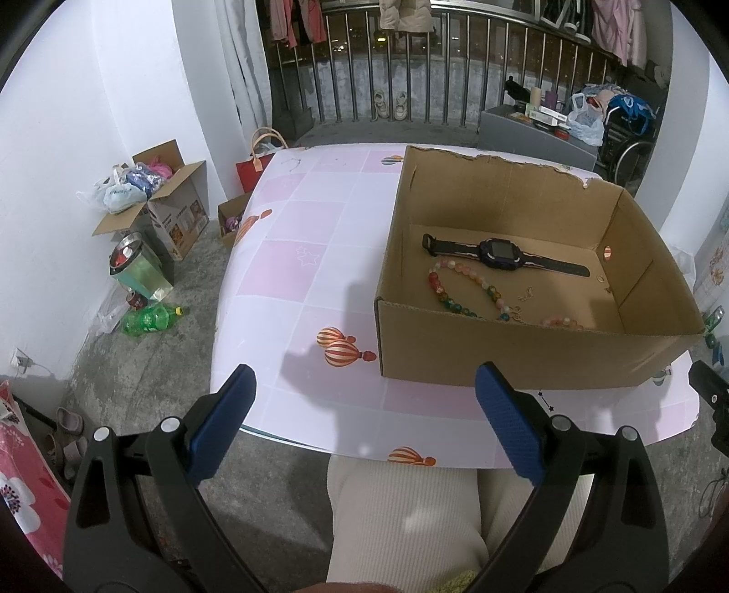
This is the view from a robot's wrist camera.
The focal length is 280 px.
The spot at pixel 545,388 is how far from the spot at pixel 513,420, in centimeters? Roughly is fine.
about 18 centimeters
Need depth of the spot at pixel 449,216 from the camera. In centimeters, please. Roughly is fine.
about 34 centimeters
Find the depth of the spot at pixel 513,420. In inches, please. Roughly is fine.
about 3 inches
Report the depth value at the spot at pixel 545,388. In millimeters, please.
about 204 millimeters
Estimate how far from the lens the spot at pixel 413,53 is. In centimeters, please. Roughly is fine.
about 153 centimeters
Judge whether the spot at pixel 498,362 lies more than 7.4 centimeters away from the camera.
yes
